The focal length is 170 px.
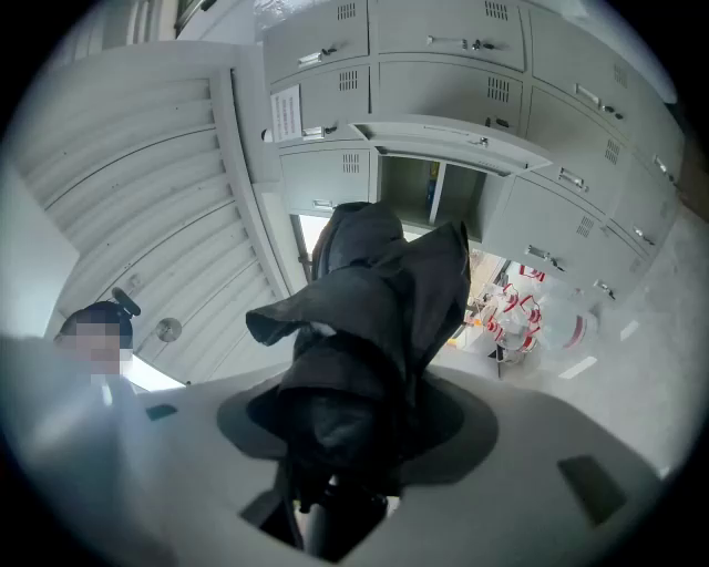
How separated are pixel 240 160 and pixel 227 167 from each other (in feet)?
0.530

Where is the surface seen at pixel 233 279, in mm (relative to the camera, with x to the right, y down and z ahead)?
(-1353, -22, 1627)

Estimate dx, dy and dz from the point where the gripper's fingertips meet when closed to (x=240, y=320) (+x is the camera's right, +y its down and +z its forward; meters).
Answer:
(-1.417, 0.437, 1.728)

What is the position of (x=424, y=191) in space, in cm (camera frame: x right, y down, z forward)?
(38.6, -49.9, 81.5)

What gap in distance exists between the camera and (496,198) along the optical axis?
424mm

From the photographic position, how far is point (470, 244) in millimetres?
543

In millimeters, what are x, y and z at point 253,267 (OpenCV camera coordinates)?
(-1234, -172, 1850)

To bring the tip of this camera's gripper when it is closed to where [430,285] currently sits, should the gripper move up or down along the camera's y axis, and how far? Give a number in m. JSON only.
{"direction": "up", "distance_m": 0.051}

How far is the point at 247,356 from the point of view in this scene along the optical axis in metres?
2.018

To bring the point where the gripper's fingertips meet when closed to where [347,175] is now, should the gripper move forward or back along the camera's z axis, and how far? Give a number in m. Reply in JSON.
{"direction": "forward", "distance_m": 0.466}

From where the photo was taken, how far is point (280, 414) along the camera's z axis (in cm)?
7.0

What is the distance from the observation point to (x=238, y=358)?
187.5 centimetres

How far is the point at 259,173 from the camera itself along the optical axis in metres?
1.216

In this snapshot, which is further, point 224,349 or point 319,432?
point 224,349

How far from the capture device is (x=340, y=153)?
0.522 metres

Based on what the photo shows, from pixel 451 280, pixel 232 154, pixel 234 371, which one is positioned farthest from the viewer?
pixel 234 371

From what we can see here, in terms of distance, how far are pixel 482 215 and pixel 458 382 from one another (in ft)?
2.385

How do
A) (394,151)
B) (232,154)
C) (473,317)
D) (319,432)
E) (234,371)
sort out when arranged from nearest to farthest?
(319,432), (394,151), (232,154), (473,317), (234,371)

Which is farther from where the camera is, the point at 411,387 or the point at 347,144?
the point at 347,144

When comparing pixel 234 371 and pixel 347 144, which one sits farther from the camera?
pixel 234 371

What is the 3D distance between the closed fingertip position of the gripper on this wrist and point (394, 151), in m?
0.604

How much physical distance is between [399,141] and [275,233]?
1631mm

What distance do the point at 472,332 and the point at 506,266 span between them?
785mm

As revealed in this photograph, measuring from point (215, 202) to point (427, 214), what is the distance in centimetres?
175.9

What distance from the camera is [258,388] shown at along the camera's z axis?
0.065 meters

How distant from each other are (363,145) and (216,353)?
236.9cm

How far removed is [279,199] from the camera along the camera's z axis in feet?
5.085
